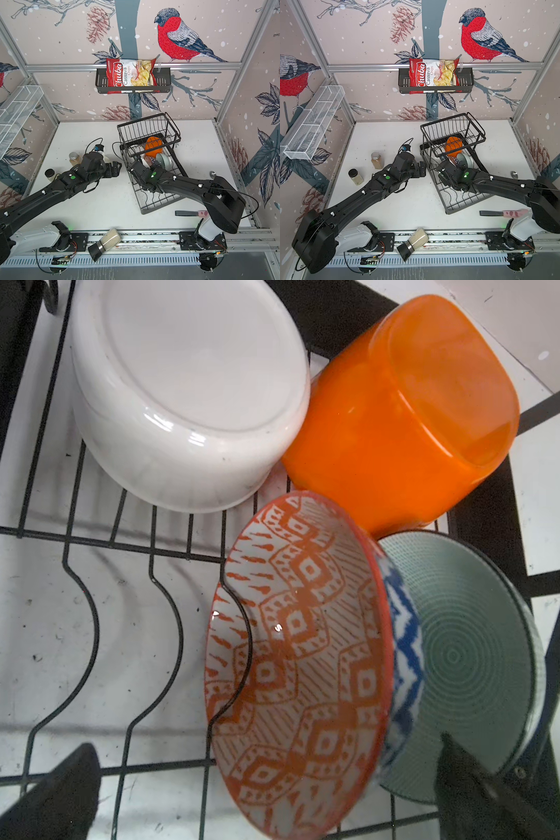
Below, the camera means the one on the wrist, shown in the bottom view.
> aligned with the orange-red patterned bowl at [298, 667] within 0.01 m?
No.
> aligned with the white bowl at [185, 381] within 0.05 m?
No.
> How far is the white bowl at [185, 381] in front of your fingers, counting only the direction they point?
Roughly 9.2 cm.
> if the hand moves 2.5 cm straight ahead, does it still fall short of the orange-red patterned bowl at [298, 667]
Yes.
